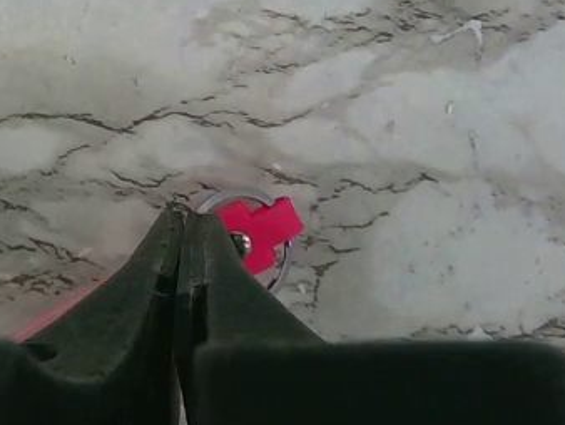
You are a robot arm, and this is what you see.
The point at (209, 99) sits 17 cm from the camera.
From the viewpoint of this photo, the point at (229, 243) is 12 cm away.
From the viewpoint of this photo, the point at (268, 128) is 18 cm away.
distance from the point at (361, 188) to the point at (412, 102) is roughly 3 cm
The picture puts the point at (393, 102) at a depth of 19 cm.
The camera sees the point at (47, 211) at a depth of 17 cm.
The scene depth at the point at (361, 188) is 19 cm.
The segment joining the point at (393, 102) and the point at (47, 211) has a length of 10 cm.
